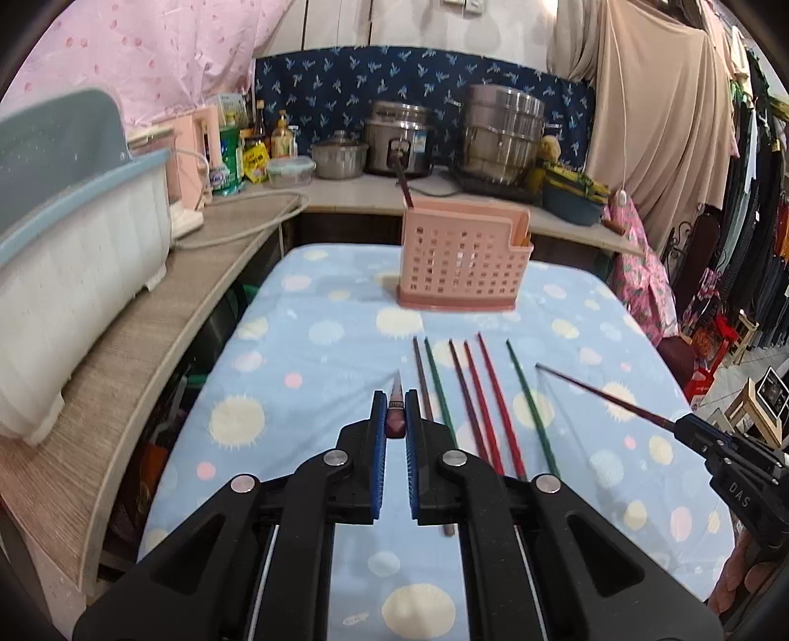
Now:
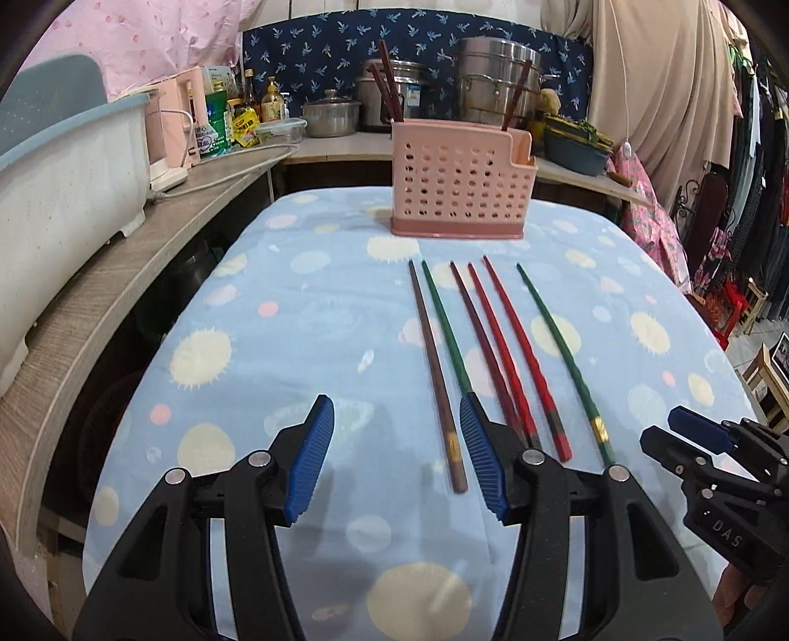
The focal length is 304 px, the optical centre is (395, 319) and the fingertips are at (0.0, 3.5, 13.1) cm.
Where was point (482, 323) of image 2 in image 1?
[472, 400]
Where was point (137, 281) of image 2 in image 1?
[174, 351]
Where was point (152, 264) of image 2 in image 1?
[185, 333]
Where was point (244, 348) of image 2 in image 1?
[274, 416]
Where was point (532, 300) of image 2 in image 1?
[516, 377]
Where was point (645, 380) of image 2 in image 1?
[607, 446]
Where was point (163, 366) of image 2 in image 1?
[202, 425]
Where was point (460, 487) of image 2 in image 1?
[449, 532]
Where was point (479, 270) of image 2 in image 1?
[473, 348]
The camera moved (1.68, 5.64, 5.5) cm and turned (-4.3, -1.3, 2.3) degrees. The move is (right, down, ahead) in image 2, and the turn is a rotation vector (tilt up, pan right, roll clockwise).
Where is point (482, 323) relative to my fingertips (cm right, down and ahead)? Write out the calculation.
In image 1: (472, 400)
Lens distortion: too large to triangulate
Estimated depth ≈ 26.0 cm
Right of the camera ≈ 7.6 cm
Down from the camera ≈ 0.3 cm
From the fingertips = (right, down, depth) - fingertips = (7.6, 0.3, 26.0) - (0.0, 3.5, 13.1) = (7.6, -3.2, 12.9) cm
Would the fingertips close on that exact spot? no
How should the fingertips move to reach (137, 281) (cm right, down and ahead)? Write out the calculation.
In image 1: (174, 351)
Lens distortion: too large to triangulate
Estimated depth ≈ 20.1 cm
Right of the camera ≈ -23.5 cm
Down from the camera ≈ -3.5 cm
From the fingertips = (right, down, depth) - fingertips = (-23.5, -3.5, 20.1) - (0.0, 3.5, 13.1) = (-23.5, -7.0, 7.0) cm
Would the fingertips close on that exact spot? no
